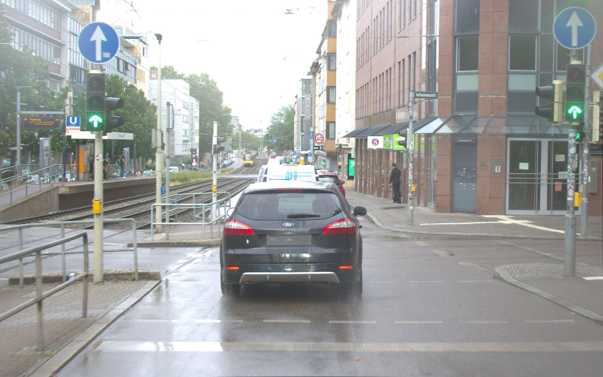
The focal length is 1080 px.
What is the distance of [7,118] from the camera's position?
70150 millimetres

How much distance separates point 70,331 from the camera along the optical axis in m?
10.5

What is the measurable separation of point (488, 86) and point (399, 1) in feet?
58.6

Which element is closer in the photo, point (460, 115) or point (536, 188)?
point (460, 115)

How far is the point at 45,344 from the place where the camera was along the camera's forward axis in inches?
372

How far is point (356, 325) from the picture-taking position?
41.2 ft

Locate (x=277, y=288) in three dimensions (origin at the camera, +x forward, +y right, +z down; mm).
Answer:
(12765, -263, 1220)

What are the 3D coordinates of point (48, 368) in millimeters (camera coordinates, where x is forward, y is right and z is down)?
(8600, -2007, 1459)

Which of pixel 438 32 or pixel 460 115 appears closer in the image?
pixel 460 115

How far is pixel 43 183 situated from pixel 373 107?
1004 inches

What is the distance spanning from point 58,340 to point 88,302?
3.50m

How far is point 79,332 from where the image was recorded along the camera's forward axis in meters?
10.4

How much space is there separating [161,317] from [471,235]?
51.5ft

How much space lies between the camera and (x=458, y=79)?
117ft

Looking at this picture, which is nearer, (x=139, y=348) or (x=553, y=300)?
(x=139, y=348)

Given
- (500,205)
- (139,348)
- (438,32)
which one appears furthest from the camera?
(438,32)

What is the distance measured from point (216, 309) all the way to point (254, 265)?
2.26ft

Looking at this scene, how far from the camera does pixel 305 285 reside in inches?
497

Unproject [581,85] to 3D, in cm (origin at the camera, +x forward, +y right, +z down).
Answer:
(3467, 907, -316)

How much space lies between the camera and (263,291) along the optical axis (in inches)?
502

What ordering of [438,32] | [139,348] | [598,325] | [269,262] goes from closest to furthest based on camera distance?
[139,348]
[598,325]
[269,262]
[438,32]

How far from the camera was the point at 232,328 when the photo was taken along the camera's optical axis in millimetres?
12670

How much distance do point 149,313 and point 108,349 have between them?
243 centimetres
